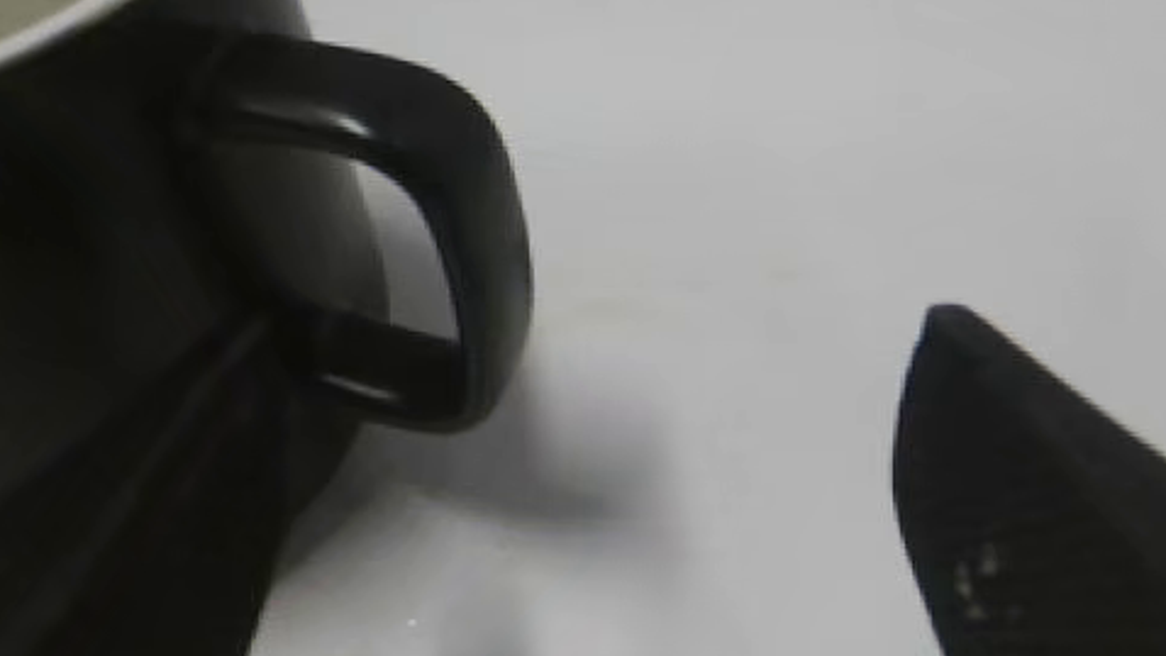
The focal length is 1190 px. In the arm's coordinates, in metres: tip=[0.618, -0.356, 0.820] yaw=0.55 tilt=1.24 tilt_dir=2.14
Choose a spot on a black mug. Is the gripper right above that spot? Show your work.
Black mug: at (84, 110)
Going straight down, the gripper lands at: (611, 637)
Gap right in the image ≈ -0.045 m
Gap up in the image ≈ 0.015 m
Image right, in the arm's axes = (cos(yaw), sin(yaw)) = (cos(0.55), sin(0.55)) = (0.853, 0.523)
Image up, in the arm's axes = (-sin(yaw), cos(yaw)) = (-0.523, 0.853)
Move = gap right · image right + gap up · image up = -0.045 · (0.853, 0.523) + 0.015 · (-0.523, 0.853) = (-0.046, -0.011) m
Goal = tip + move = (0.618, -0.356) + (-0.046, -0.011) = (0.572, -0.367) m
Length of the move = √((-0.046)² + (-0.011)²) = 0.047 m
Lined up (within 0.02 m)? 0.047 ≥ 0.02, so no
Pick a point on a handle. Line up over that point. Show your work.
Handle: at (389, 113)
Going straight down, the gripper lands at: (611, 637)
Gap right in the image ≈ -0.019 m
Gap up in the image ≈ 0.020 m
Image right, in the arm's axes = (cos(yaw), sin(yaw)) = (cos(0.55), sin(0.55)) = (0.853, 0.523)
Image up, in the arm's axes = (-sin(yaw), cos(yaw)) = (-0.523, 0.853)
Move = gap right · image right + gap up · image up = -0.019 · (0.853, 0.523) + 0.020 · (-0.523, 0.853) = (-0.027, 0.007) m
Goal = tip + move = (0.618, -0.356) + (-0.027, 0.007) = (0.591, -0.349) m
Length of the move = √((-0.027)² + 0.007²) = 0.028 m
Lined up already (within 0.02 m)? 0.028 ≥ 0.02, so no
